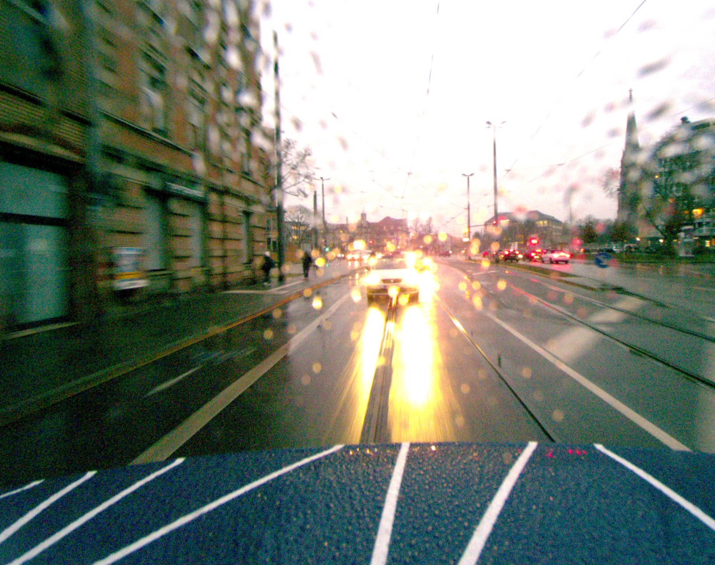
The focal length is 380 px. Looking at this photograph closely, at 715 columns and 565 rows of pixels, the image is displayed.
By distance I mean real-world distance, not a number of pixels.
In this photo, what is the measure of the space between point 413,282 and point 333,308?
298 cm

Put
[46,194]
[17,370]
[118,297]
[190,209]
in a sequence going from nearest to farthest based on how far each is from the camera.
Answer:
[17,370] → [46,194] → [118,297] → [190,209]

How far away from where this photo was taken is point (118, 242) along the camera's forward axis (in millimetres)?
10168

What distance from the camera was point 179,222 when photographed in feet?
41.6

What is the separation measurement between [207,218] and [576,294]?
13.3 metres

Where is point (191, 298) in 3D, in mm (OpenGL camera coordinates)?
(-5209, -459, -13153)

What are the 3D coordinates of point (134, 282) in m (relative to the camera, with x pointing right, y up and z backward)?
(-5.40, 0.06, -10.21)

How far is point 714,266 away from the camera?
25.6 m

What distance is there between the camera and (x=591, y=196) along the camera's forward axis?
1235cm

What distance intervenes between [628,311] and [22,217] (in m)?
13.3

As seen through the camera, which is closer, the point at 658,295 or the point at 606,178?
the point at 658,295

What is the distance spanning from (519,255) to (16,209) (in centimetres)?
4209

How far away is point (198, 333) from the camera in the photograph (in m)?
8.76

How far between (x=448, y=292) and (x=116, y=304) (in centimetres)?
1030

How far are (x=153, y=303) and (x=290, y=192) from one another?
17653 mm

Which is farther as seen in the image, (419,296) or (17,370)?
(419,296)

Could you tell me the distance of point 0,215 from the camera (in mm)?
7786

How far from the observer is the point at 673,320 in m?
7.29

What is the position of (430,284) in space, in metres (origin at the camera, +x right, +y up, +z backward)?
(3.63, -0.09, -17.59)

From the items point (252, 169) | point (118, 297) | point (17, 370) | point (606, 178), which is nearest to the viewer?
point (17, 370)

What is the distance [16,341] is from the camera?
26.7 ft

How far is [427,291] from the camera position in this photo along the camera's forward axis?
15131mm
